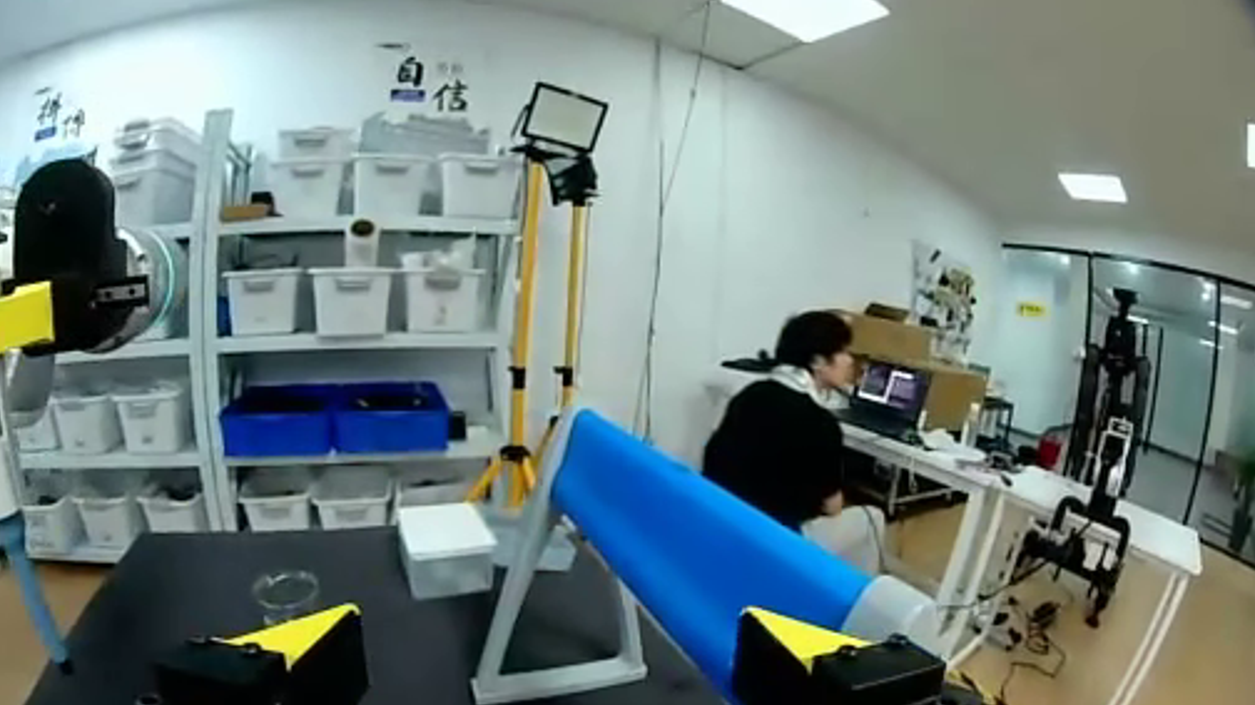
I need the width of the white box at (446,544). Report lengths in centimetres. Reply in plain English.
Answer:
10.6 cm or so.
